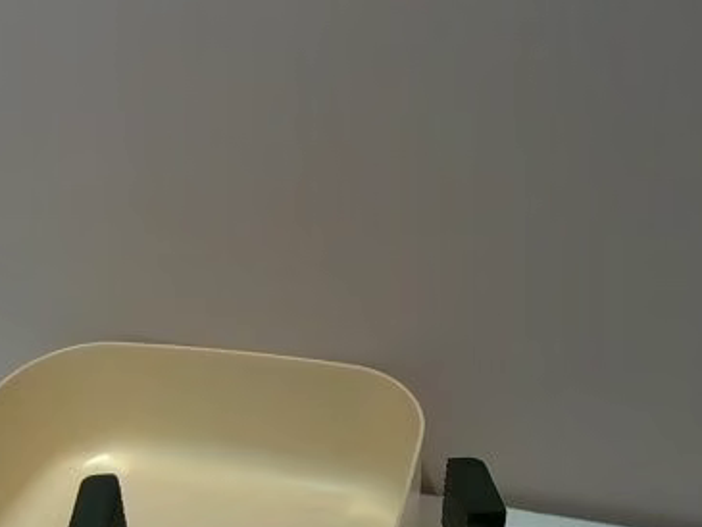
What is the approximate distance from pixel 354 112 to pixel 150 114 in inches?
4.05

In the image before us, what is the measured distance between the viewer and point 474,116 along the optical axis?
33.3cm

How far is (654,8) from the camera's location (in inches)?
11.77

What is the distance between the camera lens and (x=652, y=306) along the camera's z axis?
1.161ft

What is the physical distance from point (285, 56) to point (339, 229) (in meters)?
0.086

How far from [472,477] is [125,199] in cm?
28.4

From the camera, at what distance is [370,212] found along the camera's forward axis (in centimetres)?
36.6

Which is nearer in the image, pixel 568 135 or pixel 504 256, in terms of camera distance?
pixel 568 135

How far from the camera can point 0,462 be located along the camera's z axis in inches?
16.35

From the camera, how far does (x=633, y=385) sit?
0.374 meters

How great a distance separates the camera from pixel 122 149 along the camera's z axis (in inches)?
15.14

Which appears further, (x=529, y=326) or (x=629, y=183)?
(x=529, y=326)

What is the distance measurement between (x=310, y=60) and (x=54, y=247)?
195mm

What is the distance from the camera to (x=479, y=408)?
405 mm

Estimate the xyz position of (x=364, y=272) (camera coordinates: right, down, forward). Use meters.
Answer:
(0.006, 0.005, 0.383)

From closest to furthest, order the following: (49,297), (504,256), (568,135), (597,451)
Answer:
(568,135), (504,256), (597,451), (49,297)

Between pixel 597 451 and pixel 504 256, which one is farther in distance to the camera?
pixel 597 451

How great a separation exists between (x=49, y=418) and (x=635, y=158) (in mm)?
352

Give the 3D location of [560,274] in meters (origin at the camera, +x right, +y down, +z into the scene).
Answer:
(0.095, 0.006, 0.358)

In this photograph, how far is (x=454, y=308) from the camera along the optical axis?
14.97 inches

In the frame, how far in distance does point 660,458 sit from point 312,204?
21.7 centimetres

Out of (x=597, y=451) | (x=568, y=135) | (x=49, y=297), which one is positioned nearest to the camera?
(x=568, y=135)

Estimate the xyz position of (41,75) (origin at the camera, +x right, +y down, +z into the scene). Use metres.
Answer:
(-0.157, -0.095, 0.376)
